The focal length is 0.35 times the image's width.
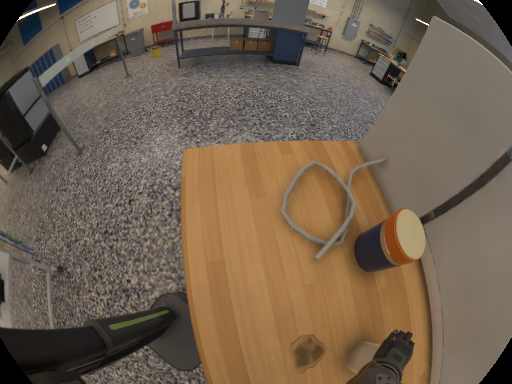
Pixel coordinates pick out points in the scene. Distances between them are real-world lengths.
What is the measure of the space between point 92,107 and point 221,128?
2.82m

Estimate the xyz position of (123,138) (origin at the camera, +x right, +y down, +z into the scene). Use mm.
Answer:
(-1627, -657, 1684)

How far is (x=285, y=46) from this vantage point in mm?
2740

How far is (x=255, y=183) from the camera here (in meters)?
0.43

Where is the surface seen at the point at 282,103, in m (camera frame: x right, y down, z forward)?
(0.369, -1.233, 2.242)

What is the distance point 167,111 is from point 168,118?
0.572 feet

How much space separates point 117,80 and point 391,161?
4.74 m

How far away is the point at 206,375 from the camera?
206 mm

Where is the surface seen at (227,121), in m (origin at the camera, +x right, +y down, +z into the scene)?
(-0.330, -0.817, 1.927)

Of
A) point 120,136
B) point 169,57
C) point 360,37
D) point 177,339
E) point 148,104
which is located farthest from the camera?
point 360,37

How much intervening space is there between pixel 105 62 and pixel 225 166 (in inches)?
301.34

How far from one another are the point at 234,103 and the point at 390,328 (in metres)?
2.49

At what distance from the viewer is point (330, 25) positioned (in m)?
4.04

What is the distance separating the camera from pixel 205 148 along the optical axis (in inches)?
18.60

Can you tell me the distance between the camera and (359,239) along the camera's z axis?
0.35m

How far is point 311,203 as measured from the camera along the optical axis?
1.383ft

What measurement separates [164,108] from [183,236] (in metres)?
2.32

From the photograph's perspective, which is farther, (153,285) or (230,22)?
(230,22)

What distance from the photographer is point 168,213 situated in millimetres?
1326

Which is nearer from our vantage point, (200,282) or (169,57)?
(200,282)

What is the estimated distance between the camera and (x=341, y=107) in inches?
96.50

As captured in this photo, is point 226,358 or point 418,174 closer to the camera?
point 226,358

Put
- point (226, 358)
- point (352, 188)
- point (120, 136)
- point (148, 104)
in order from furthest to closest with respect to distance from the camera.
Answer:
point (148, 104), point (120, 136), point (352, 188), point (226, 358)
